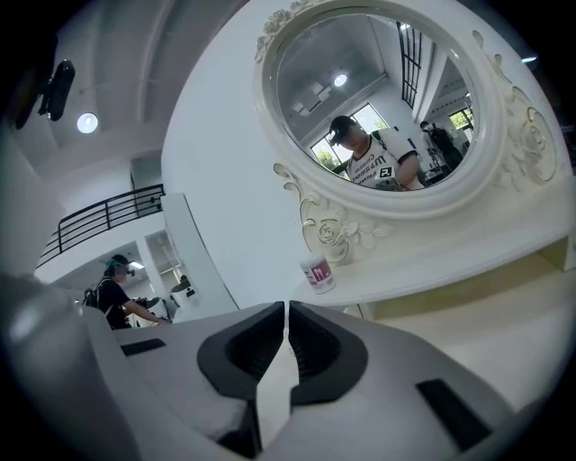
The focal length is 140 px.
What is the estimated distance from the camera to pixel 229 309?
1.179 metres

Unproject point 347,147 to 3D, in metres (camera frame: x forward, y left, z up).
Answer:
(0.258, -0.130, 0.186)

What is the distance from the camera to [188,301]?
1819 mm

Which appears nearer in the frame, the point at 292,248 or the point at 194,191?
the point at 292,248

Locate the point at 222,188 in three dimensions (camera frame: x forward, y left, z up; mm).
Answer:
(662, 350, 227)

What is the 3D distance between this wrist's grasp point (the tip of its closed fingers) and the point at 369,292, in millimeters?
166

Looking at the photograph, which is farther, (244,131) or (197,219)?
(197,219)

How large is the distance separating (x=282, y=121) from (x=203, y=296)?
142.4 cm

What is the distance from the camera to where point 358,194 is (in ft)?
0.812

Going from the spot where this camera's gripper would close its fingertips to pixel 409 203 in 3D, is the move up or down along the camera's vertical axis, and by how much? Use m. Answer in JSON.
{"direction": "up", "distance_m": 0.103}

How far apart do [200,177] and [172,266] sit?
9.292 feet

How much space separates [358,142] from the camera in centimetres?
24.2

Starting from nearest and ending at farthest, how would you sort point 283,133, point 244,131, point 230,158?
point 283,133
point 244,131
point 230,158

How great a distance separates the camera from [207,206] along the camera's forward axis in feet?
2.901

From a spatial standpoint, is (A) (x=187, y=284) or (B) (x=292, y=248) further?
(A) (x=187, y=284)

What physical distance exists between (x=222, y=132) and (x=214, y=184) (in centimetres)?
29.5

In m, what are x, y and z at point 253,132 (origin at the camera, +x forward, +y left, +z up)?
(0.407, 0.124, 0.345)

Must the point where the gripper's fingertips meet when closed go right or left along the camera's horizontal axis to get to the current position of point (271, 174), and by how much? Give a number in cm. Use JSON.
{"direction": "left", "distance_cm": 5.0}

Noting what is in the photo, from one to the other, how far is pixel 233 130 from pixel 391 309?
768 mm

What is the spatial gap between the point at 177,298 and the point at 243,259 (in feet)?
6.956

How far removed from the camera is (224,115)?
1.541ft

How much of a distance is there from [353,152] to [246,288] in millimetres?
981

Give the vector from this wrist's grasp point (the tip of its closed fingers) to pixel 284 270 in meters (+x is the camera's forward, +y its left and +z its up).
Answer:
(0.444, 0.010, -0.110)

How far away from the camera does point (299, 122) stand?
29.9 centimetres

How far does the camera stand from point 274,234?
1.698ft

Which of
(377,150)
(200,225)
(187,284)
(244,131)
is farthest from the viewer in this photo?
(187,284)

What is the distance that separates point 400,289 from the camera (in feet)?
0.514
